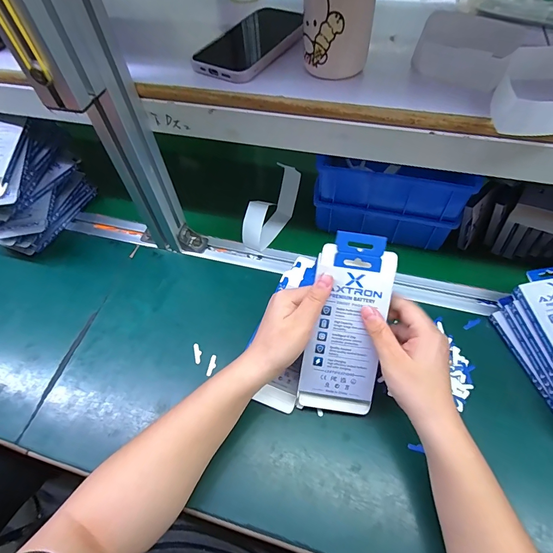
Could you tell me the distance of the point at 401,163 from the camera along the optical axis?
0.351m

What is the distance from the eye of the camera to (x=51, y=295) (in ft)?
1.619

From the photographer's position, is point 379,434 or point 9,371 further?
point 9,371

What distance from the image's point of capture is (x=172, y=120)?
38.2 centimetres

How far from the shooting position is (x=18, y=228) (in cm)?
48.9

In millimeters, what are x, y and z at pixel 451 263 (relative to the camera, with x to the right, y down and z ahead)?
(267, -20, 529)

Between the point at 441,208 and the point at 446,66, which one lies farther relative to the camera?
the point at 441,208

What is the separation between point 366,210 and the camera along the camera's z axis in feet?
1.571

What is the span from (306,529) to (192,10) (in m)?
0.693

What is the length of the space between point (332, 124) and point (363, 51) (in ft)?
0.236

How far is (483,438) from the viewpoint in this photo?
0.373 metres

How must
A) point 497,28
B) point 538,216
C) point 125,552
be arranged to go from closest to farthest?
point 125,552 < point 497,28 < point 538,216

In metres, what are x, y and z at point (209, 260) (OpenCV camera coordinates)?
(-0.102, -0.024, 0.524)

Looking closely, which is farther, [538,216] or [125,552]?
[538,216]

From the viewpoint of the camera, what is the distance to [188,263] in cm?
52.1

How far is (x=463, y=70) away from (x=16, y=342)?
603 mm

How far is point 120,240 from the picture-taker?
548 mm

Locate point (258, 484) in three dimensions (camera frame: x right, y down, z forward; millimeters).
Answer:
(-19, 215, 359)

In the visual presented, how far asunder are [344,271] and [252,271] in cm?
19.4

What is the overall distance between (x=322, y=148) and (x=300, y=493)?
0.356m

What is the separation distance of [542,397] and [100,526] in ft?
1.505

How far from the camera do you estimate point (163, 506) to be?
1.034ft

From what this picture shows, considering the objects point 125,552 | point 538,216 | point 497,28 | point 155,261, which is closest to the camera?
point 125,552
